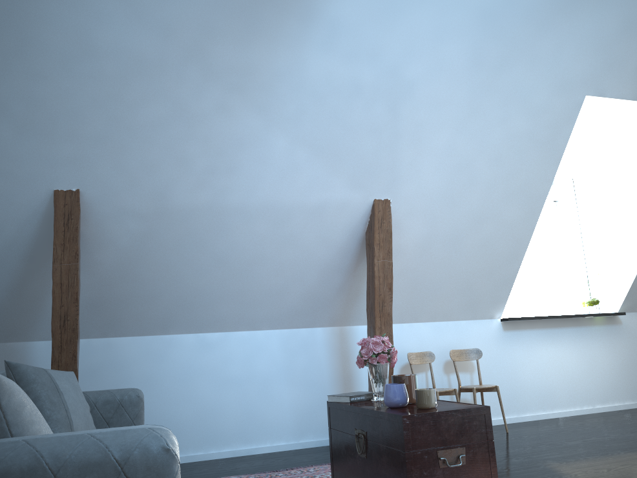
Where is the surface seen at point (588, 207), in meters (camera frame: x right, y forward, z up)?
(2.97, 6.29, 0.35)

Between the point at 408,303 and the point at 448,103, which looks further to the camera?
the point at 408,303

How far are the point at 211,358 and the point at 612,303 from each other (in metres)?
4.18

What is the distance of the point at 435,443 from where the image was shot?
92.9 inches

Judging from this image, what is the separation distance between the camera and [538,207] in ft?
16.0

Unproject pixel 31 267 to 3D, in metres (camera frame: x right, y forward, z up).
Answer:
(-1.93, 3.85, -0.19)

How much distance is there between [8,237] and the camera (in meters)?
3.71

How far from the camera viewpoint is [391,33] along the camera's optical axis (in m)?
3.76

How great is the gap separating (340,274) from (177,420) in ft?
5.50

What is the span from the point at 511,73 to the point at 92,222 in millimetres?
3133

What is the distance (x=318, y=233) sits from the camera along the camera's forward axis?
14.4 feet

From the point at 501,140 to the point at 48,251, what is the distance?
338cm

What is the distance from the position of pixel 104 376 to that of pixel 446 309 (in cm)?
292

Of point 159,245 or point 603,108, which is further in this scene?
point 603,108

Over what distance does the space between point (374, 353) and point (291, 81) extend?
182 cm

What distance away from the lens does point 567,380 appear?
18.2ft

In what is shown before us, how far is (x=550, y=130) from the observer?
14.8 feet

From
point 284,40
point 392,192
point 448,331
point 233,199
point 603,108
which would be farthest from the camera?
point 448,331

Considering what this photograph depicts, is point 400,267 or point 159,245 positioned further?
point 400,267

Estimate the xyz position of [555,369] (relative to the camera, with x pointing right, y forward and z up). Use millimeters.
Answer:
(2296, 5533, -1259)

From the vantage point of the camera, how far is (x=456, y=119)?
422 cm

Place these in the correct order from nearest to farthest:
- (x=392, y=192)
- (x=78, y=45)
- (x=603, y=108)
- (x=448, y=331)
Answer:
(x=78, y=45)
(x=392, y=192)
(x=603, y=108)
(x=448, y=331)

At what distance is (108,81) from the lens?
3.42 metres
